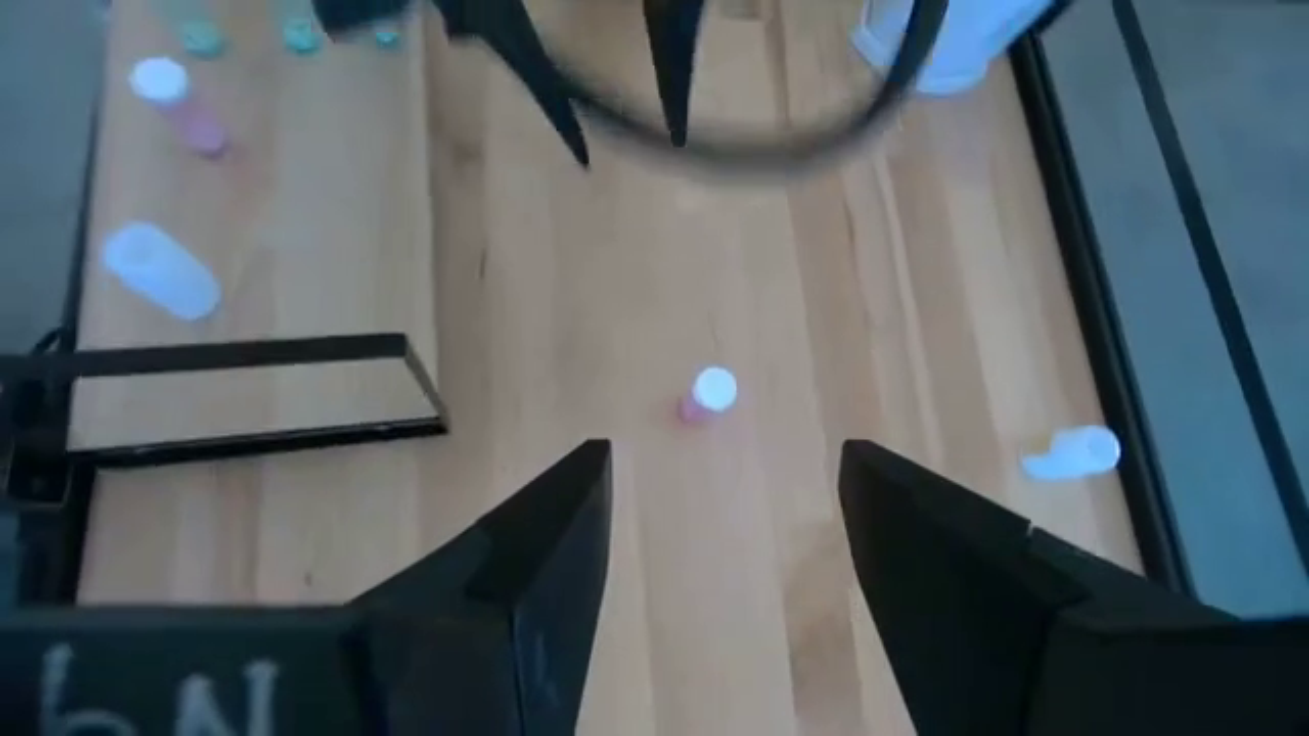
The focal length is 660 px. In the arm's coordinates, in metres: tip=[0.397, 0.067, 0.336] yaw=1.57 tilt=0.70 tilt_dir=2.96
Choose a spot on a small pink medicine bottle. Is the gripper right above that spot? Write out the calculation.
Small pink medicine bottle: pixel (160, 80)
Where the gripper would land: (590, 555)
Gap right in the picture ≈ -0.252 m
Gap up in the picture ≈ 0.242 m
Picture right, in the arm's axes = (cos(yaw), sin(yaw)) = (cos(1.57), sin(1.57)) = (0.001, 1.000)
Picture up, in the arm's axes = (-sin(yaw), cos(yaw)) = (-1.000, 0.001)
Move = gap right × picture right + gap up × picture up = -0.252 × (0.001, 1.000) + 0.242 × (-1.000, 0.001) = (-0.242, -0.252) m
Goal = tip + move = (0.397, 0.067) + (-0.242, -0.252) = (0.155, -0.185) m
Distance to move = √((-0.242)² + (-0.252)²) = 0.349 m
Lined up (within 0.02 m)? 0.349 ≥ 0.02, so no
